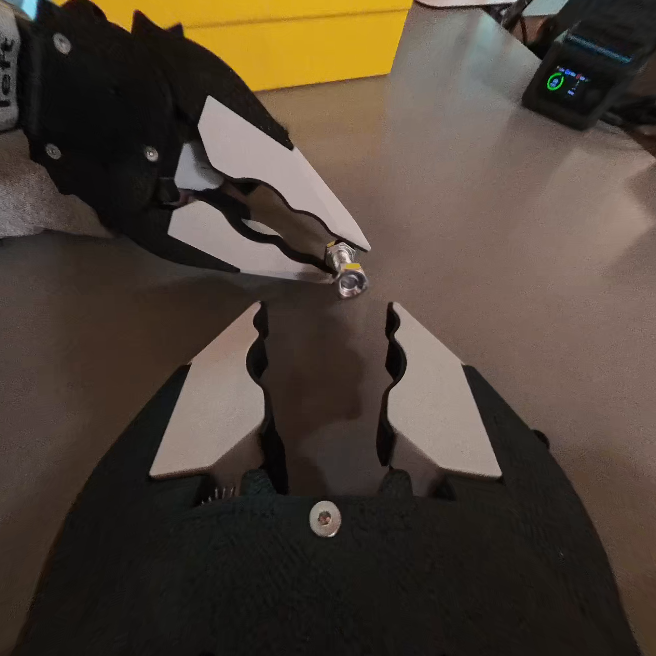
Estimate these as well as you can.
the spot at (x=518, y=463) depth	0.063 m.
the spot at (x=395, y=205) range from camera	0.221 m.
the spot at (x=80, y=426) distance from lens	0.141 m.
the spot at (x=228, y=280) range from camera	0.183 m.
